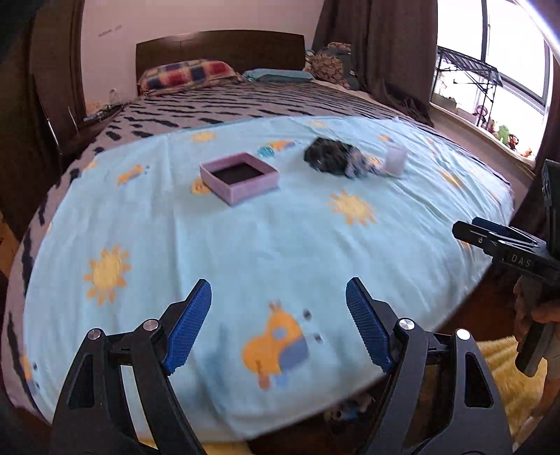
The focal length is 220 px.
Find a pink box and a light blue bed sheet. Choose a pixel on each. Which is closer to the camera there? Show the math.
Pink box: pixel (236, 177), depth ~ 27.6 cm
Light blue bed sheet: pixel (135, 232), depth ~ 20.2 cm
Compare the depths: 20.2 < 27.6
Closer to the camera: light blue bed sheet
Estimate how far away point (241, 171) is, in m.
0.288
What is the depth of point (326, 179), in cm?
30.0
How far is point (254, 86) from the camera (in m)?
1.097
